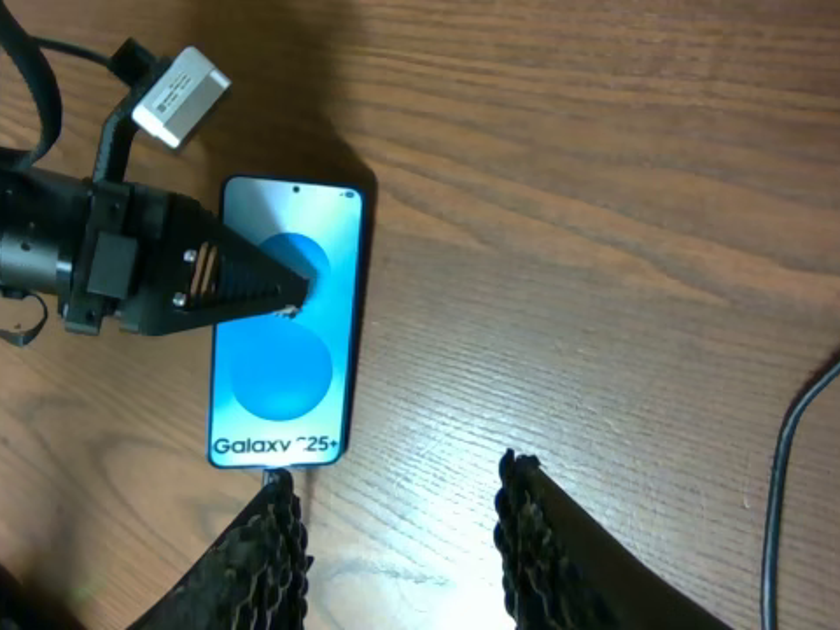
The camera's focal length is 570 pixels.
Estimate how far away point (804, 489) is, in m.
0.231
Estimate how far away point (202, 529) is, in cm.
38.9
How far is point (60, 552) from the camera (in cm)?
46.5
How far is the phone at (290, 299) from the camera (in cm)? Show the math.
Physical size ≈ 15.7 cm
Endpoints: (280, 466), (297, 183)
Apparent size = sqrt((297 - 280)^2 + (466 - 183)^2) = 284 px
Depth = focal length * physical size / apparent size = 570 * 15.7 / 284 = 31.5 cm
